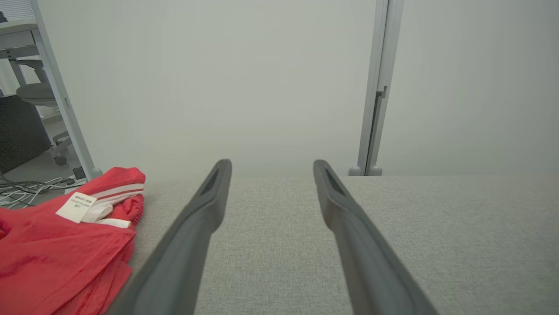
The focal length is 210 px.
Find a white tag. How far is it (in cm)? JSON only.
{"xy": [72, 210], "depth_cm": 22.5}
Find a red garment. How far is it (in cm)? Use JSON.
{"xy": [64, 269], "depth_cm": 18.3}
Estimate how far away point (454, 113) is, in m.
0.630
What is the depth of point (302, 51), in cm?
59.0
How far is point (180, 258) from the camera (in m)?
0.060
